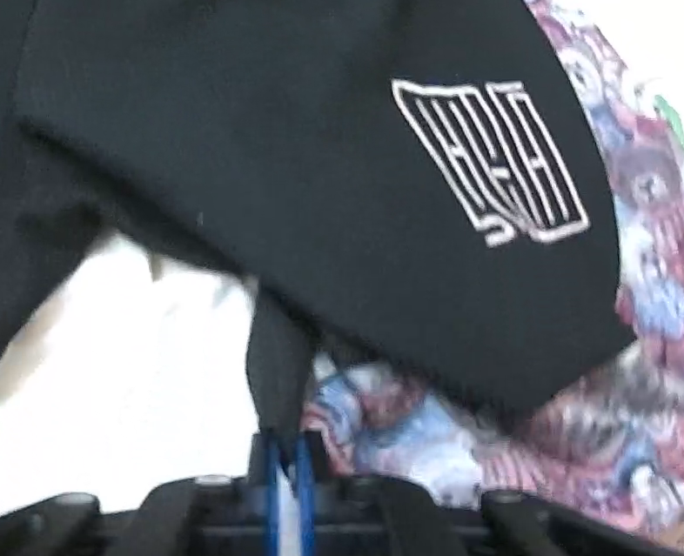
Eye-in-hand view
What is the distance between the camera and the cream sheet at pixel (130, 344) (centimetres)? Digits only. 18.6
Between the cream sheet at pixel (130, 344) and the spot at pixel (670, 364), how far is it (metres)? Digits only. 0.241
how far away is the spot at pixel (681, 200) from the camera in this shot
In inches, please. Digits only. 11.9
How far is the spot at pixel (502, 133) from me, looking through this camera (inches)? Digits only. 10.5
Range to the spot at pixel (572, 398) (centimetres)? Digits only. 25.2
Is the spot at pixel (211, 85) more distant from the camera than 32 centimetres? nope
